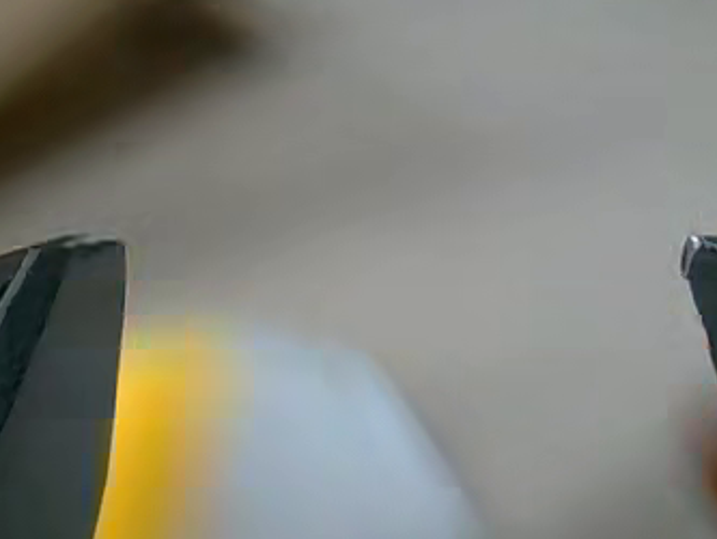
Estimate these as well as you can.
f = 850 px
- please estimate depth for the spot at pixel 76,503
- 79 mm
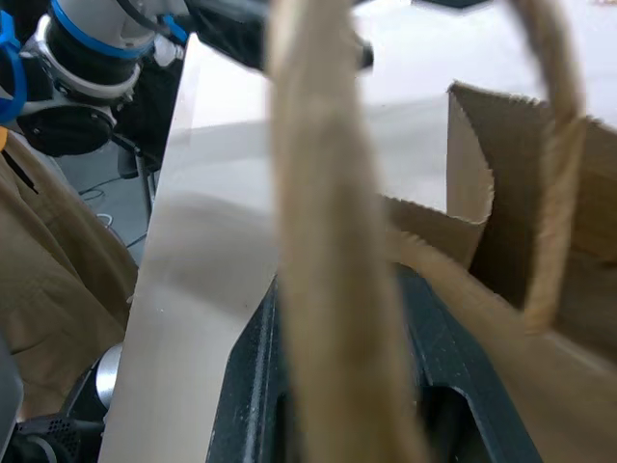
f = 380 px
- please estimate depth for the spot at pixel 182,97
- 447 mm
